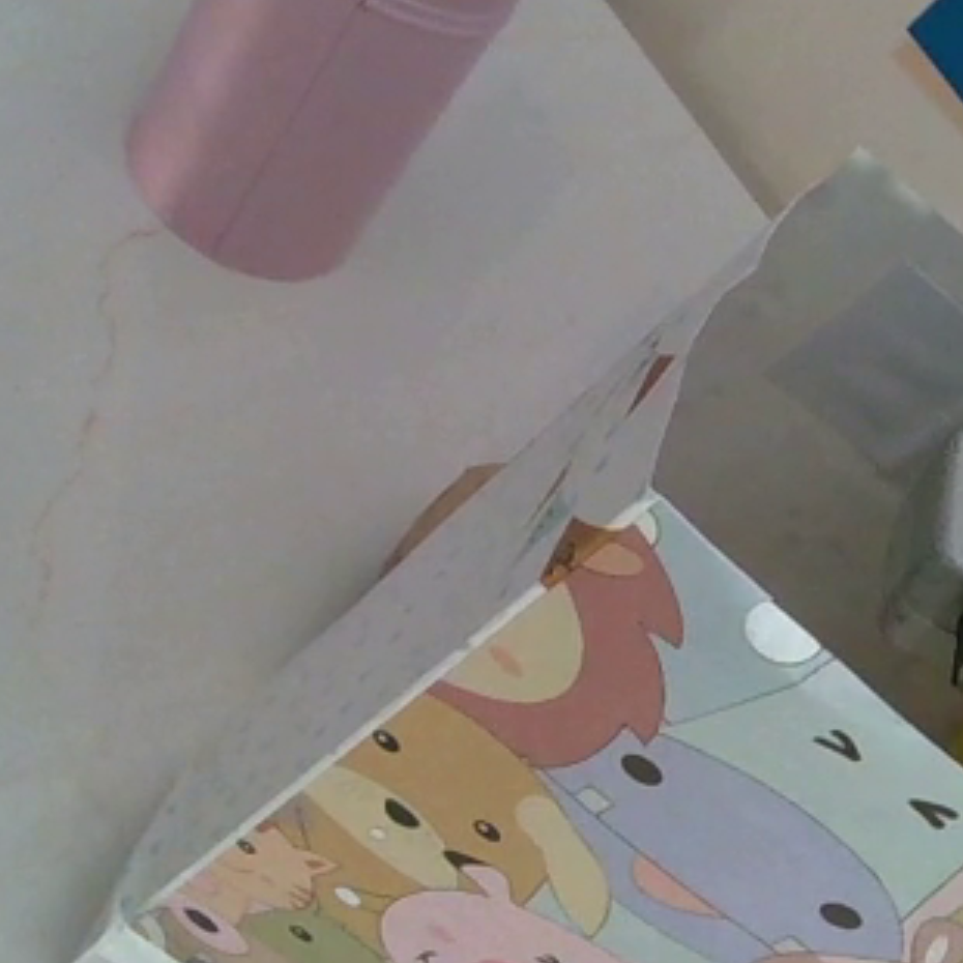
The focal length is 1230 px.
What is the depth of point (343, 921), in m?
0.241
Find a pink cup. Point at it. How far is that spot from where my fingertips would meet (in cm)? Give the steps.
Where the fingertips would meet: pixel (531, 952), depth ≈ 9.4 cm
Pink cup: pixel (318, 57), depth ≈ 42.3 cm
Ahead = object depth - fingertip depth = 42.3 - 9.4 = 32.9 cm
Right of the fingertips ≈ -6.9 cm
Down from the fingertips ≈ -18.8 cm
Straight-line distance = √(ahead² + right² + down²) = √(32.9² + (-6.9)² + (-18.8)²) = 38.5 cm
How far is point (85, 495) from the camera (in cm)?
40.7
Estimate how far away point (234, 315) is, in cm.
48.7
